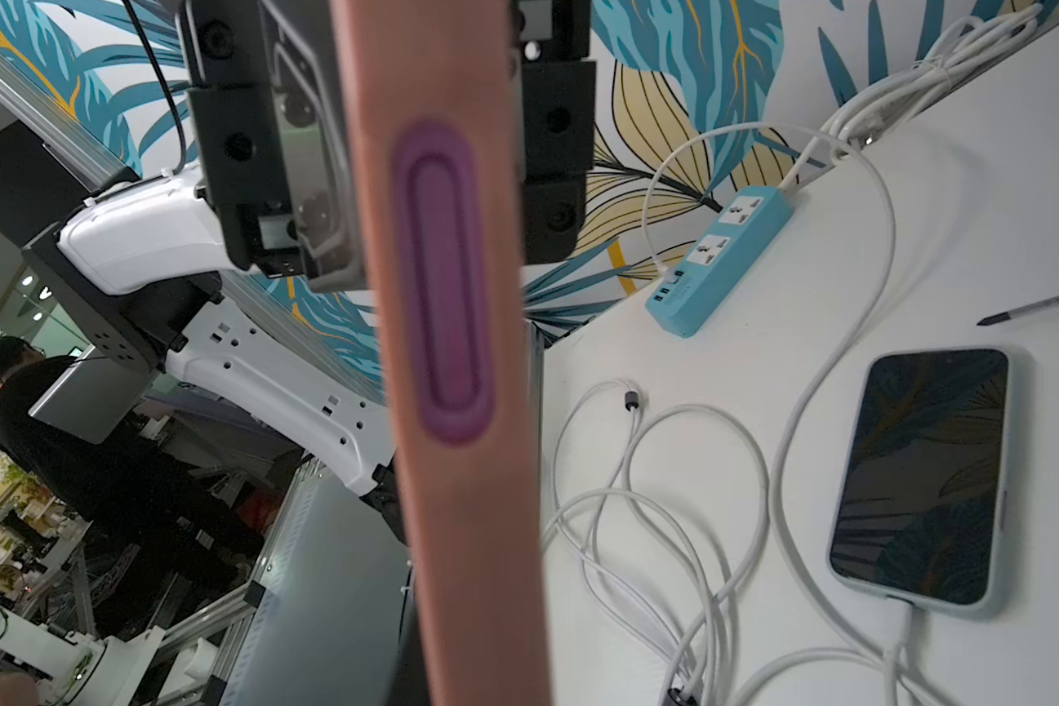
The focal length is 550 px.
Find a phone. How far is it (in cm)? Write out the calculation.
Pixel: (915, 532)
Endpoints: (908, 600), (936, 350)
Span in the image = sqrt((936 - 908)^2 + (600 - 350)^2) = 252 px
Actual span ≈ 14.6 cm
Depth = focal length * actual span / span in the image = 550 * 14.6 / 252 = 31.9 cm
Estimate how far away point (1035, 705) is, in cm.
23.5
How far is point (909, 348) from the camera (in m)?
0.370
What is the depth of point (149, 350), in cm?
43.6
